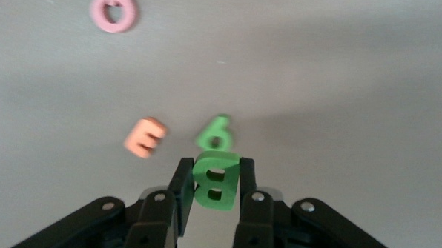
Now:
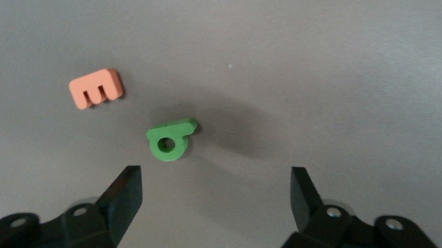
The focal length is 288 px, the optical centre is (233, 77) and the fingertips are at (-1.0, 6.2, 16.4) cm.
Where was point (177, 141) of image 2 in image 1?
[222, 135]
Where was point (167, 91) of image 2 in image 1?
[192, 107]
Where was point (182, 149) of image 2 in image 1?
[228, 138]
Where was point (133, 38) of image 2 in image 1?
[147, 87]
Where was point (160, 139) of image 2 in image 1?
[209, 141]
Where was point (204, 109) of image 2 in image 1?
[225, 103]
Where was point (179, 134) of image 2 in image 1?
[219, 129]
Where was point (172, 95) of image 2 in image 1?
[197, 107]
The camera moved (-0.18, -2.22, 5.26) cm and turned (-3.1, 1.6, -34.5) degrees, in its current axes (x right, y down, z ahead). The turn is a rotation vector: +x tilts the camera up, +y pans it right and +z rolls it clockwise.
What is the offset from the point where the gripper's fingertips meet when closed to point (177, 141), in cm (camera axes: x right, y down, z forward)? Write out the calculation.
Same point in image 1: (222, 135)
Lens distortion: small
Without the rotation = (222, 135) rotated by (3.1, -1.6, 34.5) degrees = (188, 101)
Disparity in y = 101 - 141 = -40 px
Pixels from centre = 101 - 77 = 24 px
Depth = (focal length · move down - pixels from centre · move ahead) / disparity = (288 · (-2.22) - 24 · 5.26) / (-40) = (-639.36 - 126.24) / (-40) = -765.6 / (-40) = 19.1 cm
Right of the camera = (x - centre x) · depth / focal length = (177 - 233) · 19.1 / 288 = -3.7 cm
Down from the camera = (y - centre y) · depth / focal length = (141 - 77) · 19.1 / 288 = 4.2 cm
From the fingertips = (right, down, depth) - fingertips = (-3.7, 4.2, 19.1) - (-1.0, 6.2, 16.4) = (-2.7, -2.0, 2.7) cm
Would closing now pinch that exact spot? no
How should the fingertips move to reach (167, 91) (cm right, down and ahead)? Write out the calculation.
Same point in image 1: (192, 107)
Lens distortion: small
Without the rotation = (192, 107) rotated by (3.1, -1.6, 34.5) degrees = (179, 61)
Disparity in y = 61 - 91 = -30 px
Pixels from centre = 61 - 77 = -16 px
Depth = (focal length · move down - pixels from centre · move ahead) / disparity = (288 · (-2.22) - (-16) · 5.26) / (-30) = (-639.36 - (-84.16)) / (-30) = -555.2 / (-30) = 18.5 cm
Right of the camera = (x - centre x) · depth / focal length = (167 - 233) · 18.5 / 288 = -4.2 cm
Down from the camera = (y - centre y) · depth / focal length = (91 - 77) · 18.5 / 288 = 0.9 cm
From the fingertips = (right, down, depth) - fingertips = (-4.2, 0.9, 18.5) - (-1.0, 6.2, 16.4) = (-3.2, -5.3, 2.1) cm
Would closing now pinch that exact spot? no
